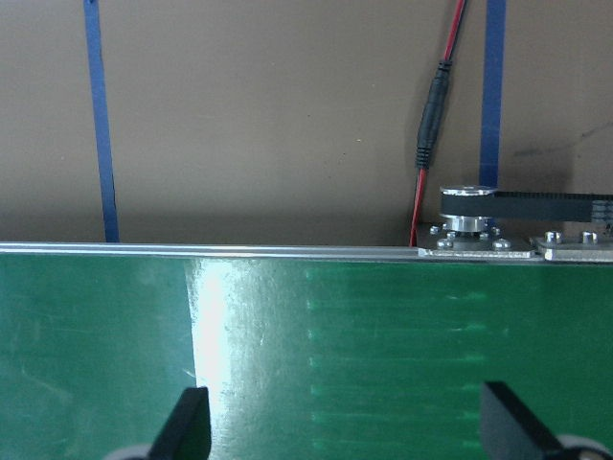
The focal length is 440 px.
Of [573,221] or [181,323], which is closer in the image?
[573,221]

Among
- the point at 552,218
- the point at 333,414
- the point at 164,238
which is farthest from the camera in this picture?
the point at 164,238

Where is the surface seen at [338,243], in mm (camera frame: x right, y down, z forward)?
(16, 10, 276)

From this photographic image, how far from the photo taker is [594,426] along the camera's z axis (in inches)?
7.80

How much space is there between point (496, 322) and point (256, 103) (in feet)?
0.60

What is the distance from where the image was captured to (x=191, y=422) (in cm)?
12.2

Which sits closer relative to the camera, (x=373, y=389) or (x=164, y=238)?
(x=373, y=389)

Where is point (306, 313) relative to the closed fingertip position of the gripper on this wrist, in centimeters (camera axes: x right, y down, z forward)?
(-1.3, -1.8, 5.5)

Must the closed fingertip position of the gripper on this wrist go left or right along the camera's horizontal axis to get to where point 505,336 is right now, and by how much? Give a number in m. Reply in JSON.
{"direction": "right", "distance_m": 0.076}

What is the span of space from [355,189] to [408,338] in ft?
0.32

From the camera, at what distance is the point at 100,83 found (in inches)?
11.40

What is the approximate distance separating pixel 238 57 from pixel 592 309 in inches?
9.06

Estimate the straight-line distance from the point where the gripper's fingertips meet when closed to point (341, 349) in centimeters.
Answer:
5.5

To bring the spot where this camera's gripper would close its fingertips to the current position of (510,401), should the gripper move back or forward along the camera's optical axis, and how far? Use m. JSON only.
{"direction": "back", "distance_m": 0.030}

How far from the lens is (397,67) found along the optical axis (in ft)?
0.83

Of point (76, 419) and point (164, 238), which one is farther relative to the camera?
point (164, 238)

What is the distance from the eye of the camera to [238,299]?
0.721 ft

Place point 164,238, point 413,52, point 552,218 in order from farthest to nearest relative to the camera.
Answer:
point 164,238
point 413,52
point 552,218

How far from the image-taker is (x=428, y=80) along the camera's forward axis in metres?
0.25

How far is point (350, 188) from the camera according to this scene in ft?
0.88

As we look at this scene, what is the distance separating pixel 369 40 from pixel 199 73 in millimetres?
106

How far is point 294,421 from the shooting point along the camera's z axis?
225 mm

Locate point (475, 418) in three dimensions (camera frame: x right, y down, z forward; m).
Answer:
(0.077, 0.090, 0.208)

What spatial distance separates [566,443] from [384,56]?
0.22 metres

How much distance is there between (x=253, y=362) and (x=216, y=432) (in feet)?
0.15

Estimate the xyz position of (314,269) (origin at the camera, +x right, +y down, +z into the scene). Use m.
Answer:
(0.001, 0.020, 0.210)

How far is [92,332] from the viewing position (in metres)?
0.24
